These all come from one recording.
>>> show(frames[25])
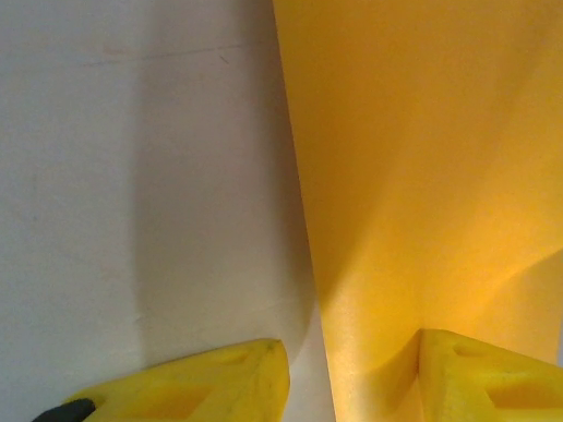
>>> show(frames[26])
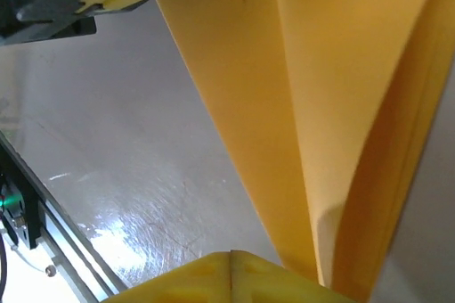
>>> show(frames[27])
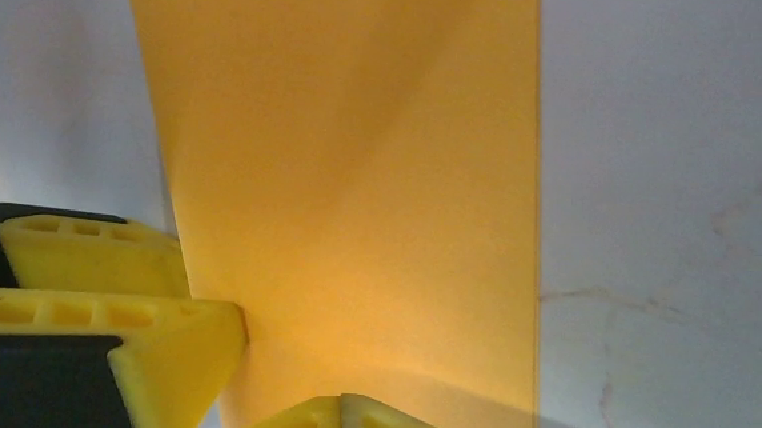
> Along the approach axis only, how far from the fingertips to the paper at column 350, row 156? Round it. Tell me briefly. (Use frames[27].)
Something like 4 cm.
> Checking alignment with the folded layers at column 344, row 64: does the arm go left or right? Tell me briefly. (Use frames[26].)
Right, I think.
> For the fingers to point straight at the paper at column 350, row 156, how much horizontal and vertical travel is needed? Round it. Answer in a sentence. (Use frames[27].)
Go 0 cm to the right and 4 cm up.
